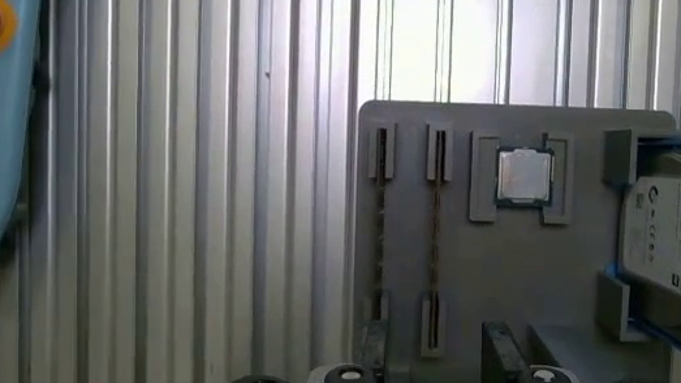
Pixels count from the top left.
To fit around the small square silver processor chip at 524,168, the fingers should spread 3.4 cm.
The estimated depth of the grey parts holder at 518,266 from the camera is 33.6 cm.
